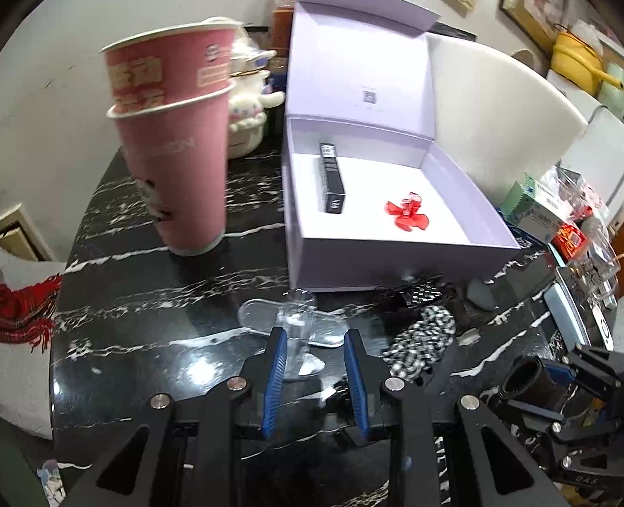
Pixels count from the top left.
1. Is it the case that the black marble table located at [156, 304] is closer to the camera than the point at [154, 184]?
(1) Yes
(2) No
2
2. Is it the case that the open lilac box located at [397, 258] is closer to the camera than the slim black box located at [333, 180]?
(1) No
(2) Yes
2
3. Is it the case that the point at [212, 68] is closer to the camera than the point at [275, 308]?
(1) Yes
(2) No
1
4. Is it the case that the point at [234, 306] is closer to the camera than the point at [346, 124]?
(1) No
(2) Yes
2
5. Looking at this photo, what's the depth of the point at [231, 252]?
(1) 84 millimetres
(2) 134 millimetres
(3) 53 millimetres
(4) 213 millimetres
4
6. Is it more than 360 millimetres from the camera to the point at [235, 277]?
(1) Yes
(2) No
2
